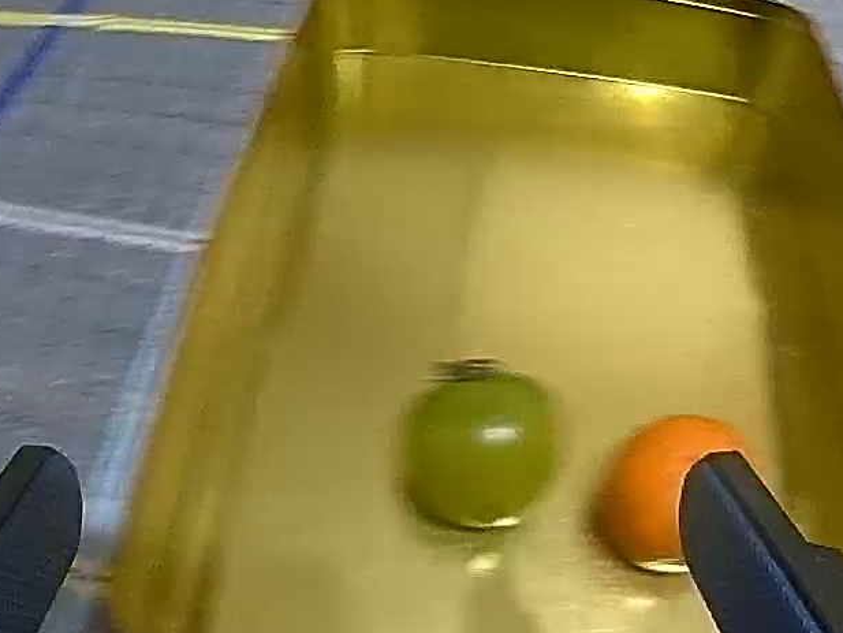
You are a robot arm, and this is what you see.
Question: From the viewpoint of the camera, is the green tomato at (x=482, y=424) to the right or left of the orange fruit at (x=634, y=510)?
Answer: Left

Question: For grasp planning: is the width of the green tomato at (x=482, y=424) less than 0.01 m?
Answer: No

